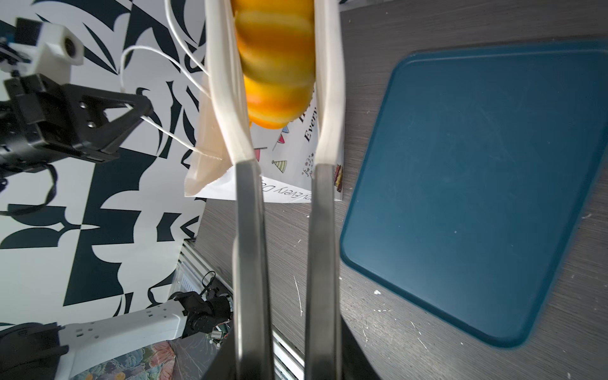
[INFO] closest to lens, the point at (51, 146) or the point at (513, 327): The point at (51, 146)
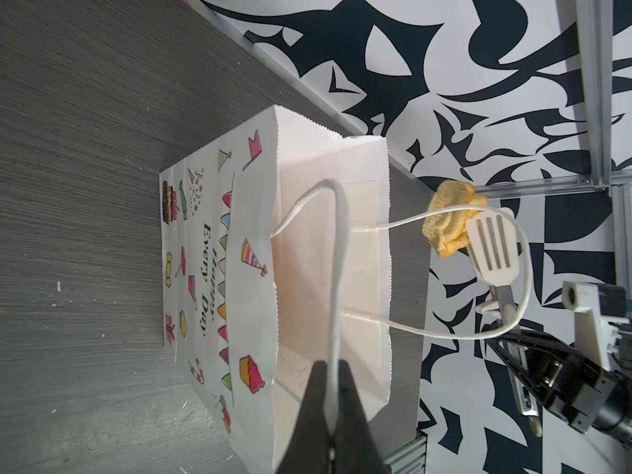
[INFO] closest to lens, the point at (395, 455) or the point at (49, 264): The point at (49, 264)
